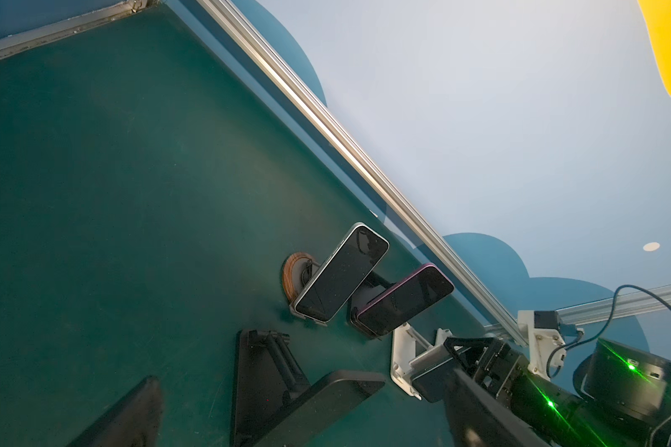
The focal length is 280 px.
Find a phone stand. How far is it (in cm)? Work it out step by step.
Pixel: (410, 363)
Edges: (391, 359), (441, 363)
Apparent size = sqrt((441 - 391)^2 + (363 - 359)^2) = 50 px
Actual size ≈ 8.1 cm
Depth = focal length * actual size / apparent size = 280 * 8.1 / 50 = 45.4 cm
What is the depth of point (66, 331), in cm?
22.9
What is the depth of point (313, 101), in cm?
50.1
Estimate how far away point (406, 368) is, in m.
0.49
